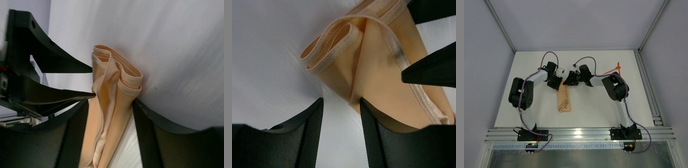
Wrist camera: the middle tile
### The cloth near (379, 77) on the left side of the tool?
No.

